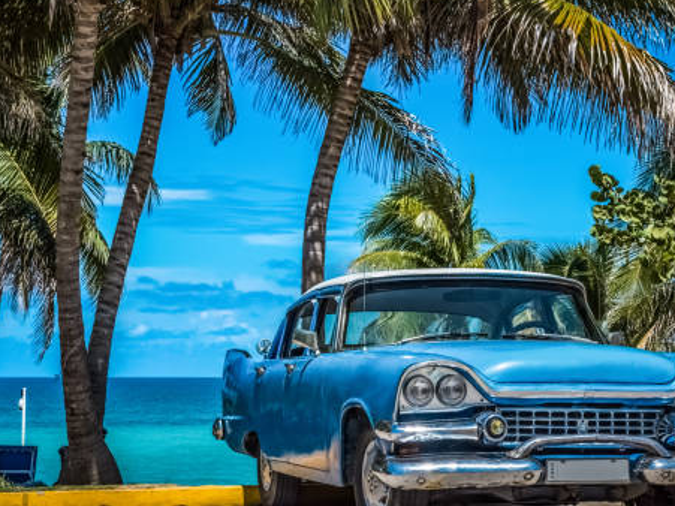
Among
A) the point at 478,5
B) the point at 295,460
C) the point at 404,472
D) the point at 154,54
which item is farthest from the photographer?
the point at 154,54

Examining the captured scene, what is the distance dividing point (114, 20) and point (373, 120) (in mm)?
4057

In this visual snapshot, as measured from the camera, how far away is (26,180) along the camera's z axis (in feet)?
73.7

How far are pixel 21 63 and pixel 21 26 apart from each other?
1.10m

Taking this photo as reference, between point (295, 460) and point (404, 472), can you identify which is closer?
point (404, 472)

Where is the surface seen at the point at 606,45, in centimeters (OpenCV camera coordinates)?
(281, -216, 1427)

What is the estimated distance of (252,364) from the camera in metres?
10.4

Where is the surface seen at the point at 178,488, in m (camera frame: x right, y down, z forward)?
(-1.20, 1.79, 10.33)

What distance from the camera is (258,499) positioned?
10.4m

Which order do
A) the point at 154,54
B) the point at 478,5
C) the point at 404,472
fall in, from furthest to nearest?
the point at 154,54
the point at 478,5
the point at 404,472

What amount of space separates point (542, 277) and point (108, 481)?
6834 millimetres

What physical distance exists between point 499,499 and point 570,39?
8541 mm

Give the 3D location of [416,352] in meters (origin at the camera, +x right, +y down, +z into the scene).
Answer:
(0.45, 0.56, 7.72)

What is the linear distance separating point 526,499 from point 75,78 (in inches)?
315

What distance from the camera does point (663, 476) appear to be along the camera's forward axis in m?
7.36

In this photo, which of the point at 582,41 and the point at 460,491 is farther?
the point at 582,41

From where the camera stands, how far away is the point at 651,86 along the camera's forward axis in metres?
14.5

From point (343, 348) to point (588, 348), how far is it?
1.69 m

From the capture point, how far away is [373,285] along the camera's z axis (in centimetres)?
892

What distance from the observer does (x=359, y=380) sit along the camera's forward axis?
310 inches

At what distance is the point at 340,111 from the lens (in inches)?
646

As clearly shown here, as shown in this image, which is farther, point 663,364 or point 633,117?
point 633,117

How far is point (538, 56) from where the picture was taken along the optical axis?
15.6 meters
